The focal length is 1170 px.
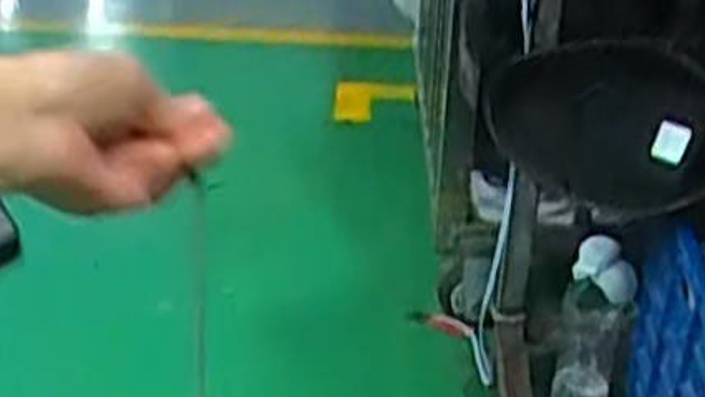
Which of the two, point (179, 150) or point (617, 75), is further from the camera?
point (617, 75)

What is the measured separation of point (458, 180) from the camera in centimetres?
154.0

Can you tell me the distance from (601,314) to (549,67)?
328 millimetres

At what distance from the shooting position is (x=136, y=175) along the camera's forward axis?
528mm

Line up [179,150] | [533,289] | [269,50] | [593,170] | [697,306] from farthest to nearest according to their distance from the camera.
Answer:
[269,50] → [533,289] → [593,170] → [697,306] → [179,150]

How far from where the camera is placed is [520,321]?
1.433 metres

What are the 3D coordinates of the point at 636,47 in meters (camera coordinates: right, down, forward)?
(0.269, -0.143, 1.133)

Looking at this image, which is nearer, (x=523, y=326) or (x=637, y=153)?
(x=637, y=153)

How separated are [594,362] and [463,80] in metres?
0.399

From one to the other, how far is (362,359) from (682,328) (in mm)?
446

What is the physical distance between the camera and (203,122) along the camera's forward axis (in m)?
0.547

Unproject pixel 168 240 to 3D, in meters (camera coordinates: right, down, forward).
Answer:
(-0.090, 0.020, 0.567)

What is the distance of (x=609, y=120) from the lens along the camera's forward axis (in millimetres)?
1216

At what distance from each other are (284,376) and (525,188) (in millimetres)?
379

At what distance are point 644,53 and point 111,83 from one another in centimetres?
74.9

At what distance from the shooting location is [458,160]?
5.053 feet

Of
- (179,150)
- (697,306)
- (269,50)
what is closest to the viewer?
(179,150)

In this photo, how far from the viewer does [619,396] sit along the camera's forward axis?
53.94 inches

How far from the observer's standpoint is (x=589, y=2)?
1360mm

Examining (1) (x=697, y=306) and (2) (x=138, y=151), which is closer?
(2) (x=138, y=151)

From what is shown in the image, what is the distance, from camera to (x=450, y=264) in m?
1.501

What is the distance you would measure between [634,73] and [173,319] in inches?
26.35

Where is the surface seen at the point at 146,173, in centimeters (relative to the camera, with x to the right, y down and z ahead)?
(-9.5, -1.2, 53.6)
